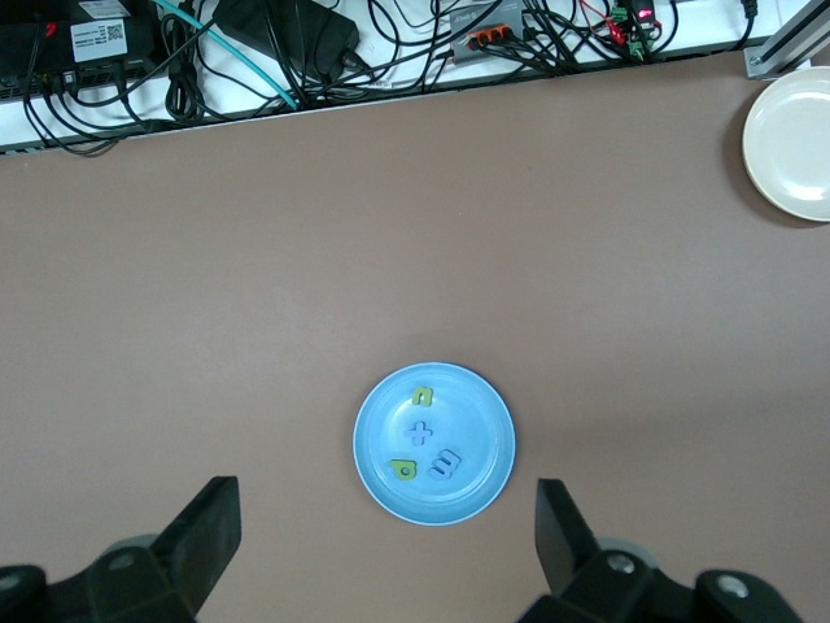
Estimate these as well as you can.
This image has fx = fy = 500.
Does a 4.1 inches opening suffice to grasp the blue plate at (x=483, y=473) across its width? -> No
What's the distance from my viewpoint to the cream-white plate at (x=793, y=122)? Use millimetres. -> 652 millimetres
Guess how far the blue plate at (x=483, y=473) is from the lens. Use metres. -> 0.631 metres
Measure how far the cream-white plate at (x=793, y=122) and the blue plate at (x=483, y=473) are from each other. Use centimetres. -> 60.9 centimetres
